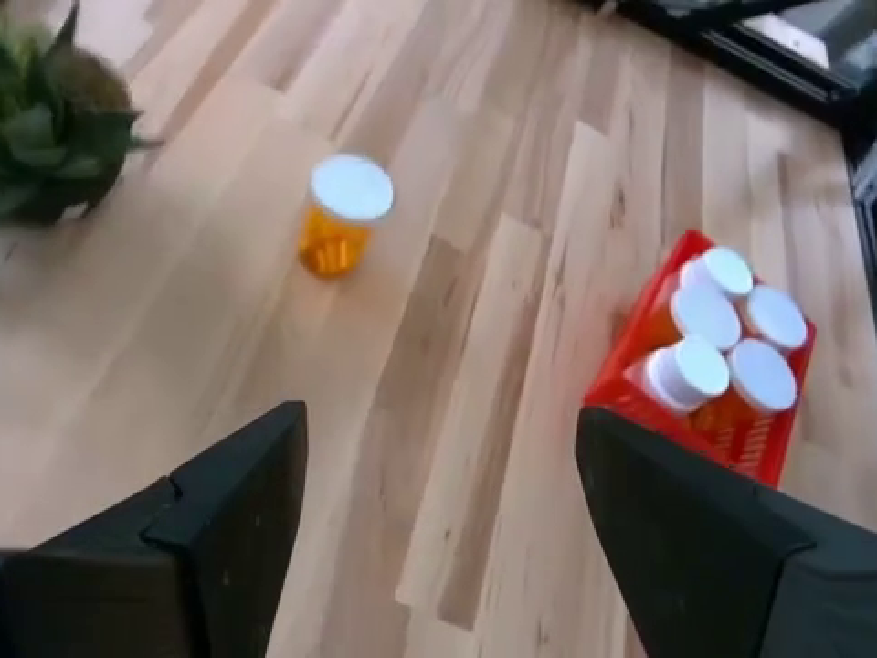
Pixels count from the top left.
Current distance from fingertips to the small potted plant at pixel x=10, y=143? 23.3 cm
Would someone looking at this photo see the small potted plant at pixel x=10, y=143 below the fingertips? no
